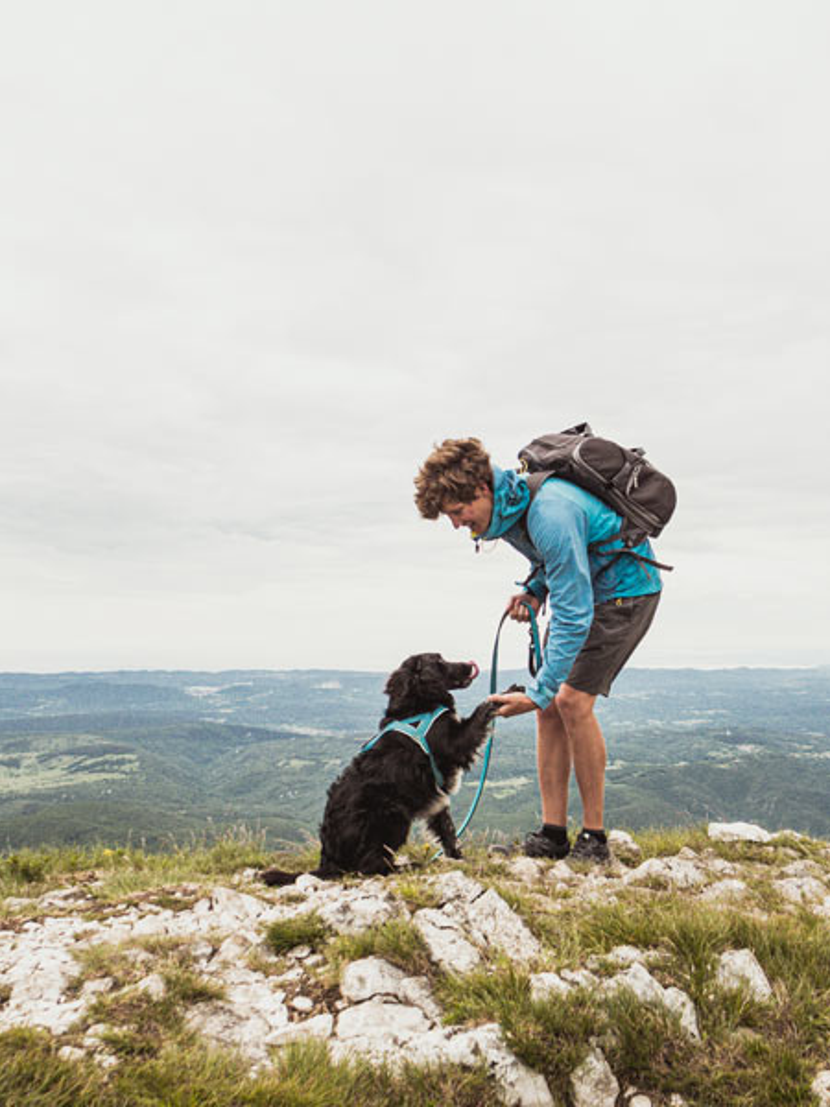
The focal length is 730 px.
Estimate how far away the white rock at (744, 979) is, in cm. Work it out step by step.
Edges: (715, 980), (769, 980)
Actual size ≈ 26.9 cm
Size in the image = 769 - 715 = 54 px
Distance = focal length * actual size / size in the image = 730 * 26.9 / 54 = 363.6 cm
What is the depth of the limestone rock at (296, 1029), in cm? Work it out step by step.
Edges: (265, 1038), (334, 1025)
Actual size ≈ 32.7 cm
Size in the image = sqrt((334 - 265)^2 + (1038 - 1025)^2) = 70 px
Distance = focal length * actual size / size in the image = 730 * 32.7 / 70 = 341.0 cm
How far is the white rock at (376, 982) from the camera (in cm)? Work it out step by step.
Edges: (339, 984), (405, 975)
Actual size ≈ 34.4 cm
Size in the image = sqrt((405 - 339)^2 + (984 - 975)^2) = 67 px
Distance = focal length * actual size / size in the image = 730 * 34.4 / 67 = 374.8 cm
